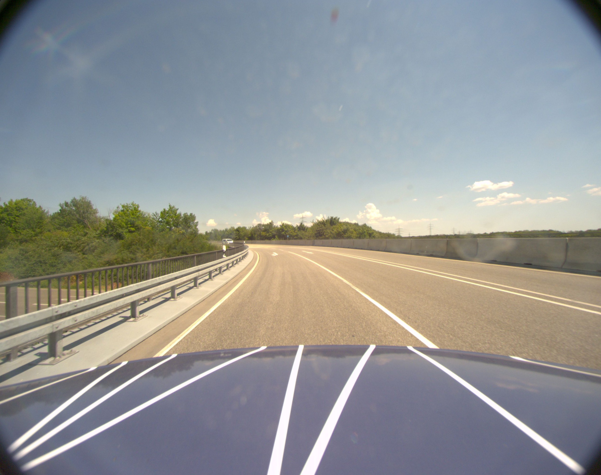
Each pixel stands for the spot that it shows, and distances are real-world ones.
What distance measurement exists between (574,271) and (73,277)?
57.5 m

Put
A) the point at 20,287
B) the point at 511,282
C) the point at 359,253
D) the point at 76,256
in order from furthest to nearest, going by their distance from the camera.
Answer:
the point at 76,256 > the point at 20,287 > the point at 359,253 > the point at 511,282

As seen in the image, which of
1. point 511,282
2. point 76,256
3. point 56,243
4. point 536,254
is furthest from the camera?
point 56,243

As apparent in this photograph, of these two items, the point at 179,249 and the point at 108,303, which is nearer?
the point at 108,303

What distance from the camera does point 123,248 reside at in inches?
1720

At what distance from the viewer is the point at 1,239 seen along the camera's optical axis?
44688mm

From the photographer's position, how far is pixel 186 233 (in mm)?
48612

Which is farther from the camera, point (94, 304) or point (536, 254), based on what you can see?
point (536, 254)

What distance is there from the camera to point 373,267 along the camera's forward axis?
36.6ft

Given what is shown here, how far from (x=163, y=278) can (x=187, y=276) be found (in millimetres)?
598

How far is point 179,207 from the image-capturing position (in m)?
55.9

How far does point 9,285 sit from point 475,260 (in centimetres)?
6261

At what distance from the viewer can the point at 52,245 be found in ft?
140

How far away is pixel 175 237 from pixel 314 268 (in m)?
43.9

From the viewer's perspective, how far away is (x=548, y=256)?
824 centimetres

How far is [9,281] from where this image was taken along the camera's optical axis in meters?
37.3

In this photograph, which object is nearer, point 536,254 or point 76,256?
point 536,254

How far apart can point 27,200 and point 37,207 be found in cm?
1110

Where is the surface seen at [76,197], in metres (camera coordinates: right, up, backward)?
(-64.16, 11.91, -60.05)

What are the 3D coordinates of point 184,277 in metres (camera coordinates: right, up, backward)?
(-3.19, -1.01, -5.74)

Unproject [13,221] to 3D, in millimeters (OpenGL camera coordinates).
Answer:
(-70224, 4372, -51348)

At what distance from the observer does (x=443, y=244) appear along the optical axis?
44.7 ft

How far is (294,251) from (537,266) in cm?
1991
